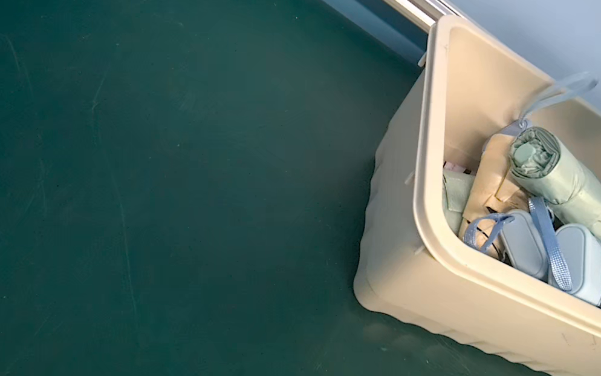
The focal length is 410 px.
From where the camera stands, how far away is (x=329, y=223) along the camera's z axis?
342 mm

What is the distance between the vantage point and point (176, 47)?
370 mm

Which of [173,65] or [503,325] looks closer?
[503,325]

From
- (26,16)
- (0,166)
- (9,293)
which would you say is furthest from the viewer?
(26,16)

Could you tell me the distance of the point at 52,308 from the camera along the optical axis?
261 mm

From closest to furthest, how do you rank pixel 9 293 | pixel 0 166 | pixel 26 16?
pixel 9 293 → pixel 0 166 → pixel 26 16

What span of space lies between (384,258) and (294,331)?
0.083m

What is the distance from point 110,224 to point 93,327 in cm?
6.1

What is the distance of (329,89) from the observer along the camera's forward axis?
0.411m

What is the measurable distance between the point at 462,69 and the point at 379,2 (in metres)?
0.164

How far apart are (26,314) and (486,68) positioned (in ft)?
1.138

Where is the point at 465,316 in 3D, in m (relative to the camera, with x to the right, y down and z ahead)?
(0.115, 0.084, 0.267)

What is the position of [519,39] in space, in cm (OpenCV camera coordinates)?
(25.3, -16.0, 43.1)

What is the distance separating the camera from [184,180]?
31.9 cm

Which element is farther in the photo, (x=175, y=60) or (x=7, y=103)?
(x=175, y=60)

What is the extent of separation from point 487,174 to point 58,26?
13.56 inches

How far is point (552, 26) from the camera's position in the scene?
0.407 metres

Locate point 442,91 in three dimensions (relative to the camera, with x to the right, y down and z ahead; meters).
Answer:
(0.093, -0.058, 0.250)

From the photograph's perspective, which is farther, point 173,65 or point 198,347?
point 173,65

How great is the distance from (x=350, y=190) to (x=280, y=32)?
172 millimetres

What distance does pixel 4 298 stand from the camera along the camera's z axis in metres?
0.256

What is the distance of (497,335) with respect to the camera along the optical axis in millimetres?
282

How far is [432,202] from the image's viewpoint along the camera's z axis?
0.207 metres
